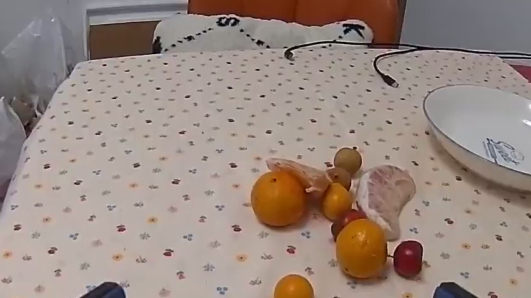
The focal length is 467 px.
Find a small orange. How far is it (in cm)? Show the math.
Location: (291, 295)
Edges: (273, 296), (314, 296)
Span in pixels = 314 - 273 = 41 px
True span ≈ 2.5 cm
Distance = focal length · true span / span in pixels = 467 · 2.5 / 41 = 28.5 cm
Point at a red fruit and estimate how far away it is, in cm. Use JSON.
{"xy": [406, 256], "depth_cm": 30.9}
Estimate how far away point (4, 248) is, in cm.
30.4
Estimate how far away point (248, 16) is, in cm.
103.3
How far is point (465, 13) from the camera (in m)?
1.529
